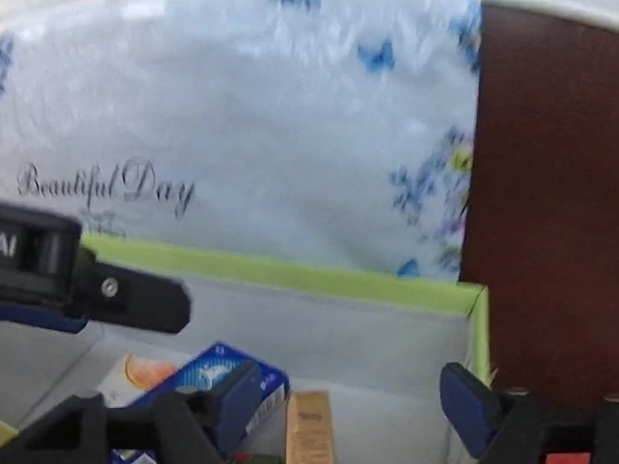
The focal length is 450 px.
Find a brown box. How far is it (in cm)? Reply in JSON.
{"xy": [308, 410], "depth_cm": 22.6}
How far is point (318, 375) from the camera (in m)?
0.28
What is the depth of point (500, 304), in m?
0.24
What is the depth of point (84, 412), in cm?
7.4
